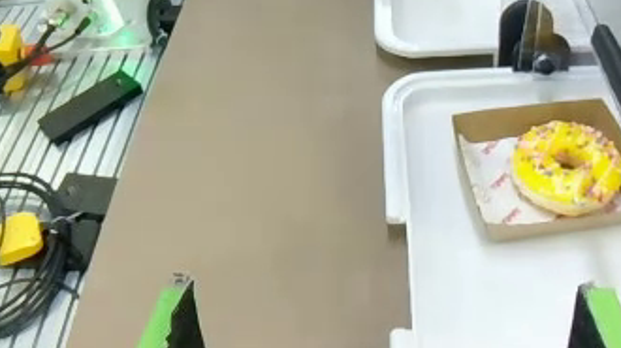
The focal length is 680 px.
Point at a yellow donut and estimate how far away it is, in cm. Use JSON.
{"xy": [567, 170], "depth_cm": 53.8}
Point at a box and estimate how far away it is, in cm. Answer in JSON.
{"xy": [492, 125], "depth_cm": 59.7}
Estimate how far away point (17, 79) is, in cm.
97.0
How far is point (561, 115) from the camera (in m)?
0.594
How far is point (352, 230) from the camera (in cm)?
55.2
